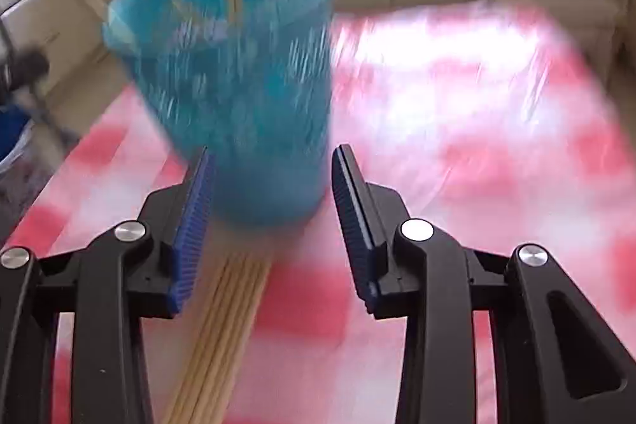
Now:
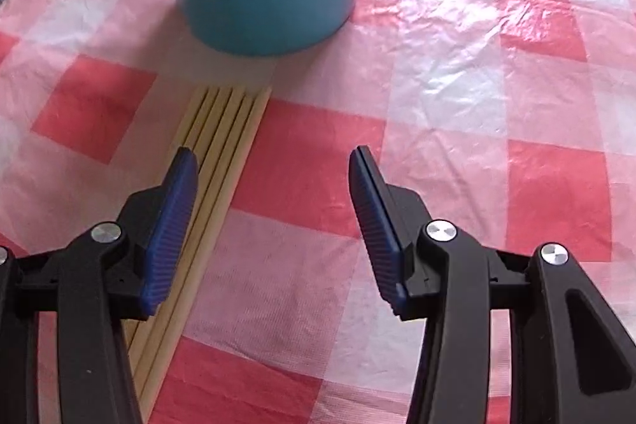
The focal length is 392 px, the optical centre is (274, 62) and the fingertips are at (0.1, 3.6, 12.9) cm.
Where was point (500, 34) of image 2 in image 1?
[446, 182]
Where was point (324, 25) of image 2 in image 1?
[309, 197]
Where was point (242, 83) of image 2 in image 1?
[251, 253]
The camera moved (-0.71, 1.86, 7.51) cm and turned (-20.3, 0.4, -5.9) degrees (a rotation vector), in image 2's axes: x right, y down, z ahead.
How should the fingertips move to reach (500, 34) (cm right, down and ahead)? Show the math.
In image 1: (446, 182)
Lens distortion: too large to triangulate
Depth ≈ 18.0 cm
Right of the camera ≈ 11.8 cm
Down from the camera ≈ -1.4 cm
From the fingertips = (right, down, depth) - fingertips = (11.8, -1.4, 18.0) - (0.1, 3.6, 12.9) = (11.7, -5.0, 5.1) cm
Between the fingers? no
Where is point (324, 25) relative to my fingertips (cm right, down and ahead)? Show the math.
In image 1: (309, 197)
Lens distortion: too large to triangulate
Depth ≈ 18.2 cm
Right of the camera = (x - centre x) · depth / focal length = (324 - 274) · 18.2 / 392 = 2.3 cm
Down from the camera = (y - centre y) · depth / focal length = (25 - 62) · 18.2 / 392 = -1.7 cm
From the fingertips = (right, down, depth) - fingertips = (2.3, -1.7, 18.2) - (0.1, 3.6, 12.9) = (2.2, -5.3, 5.3) cm
Between the fingers? no
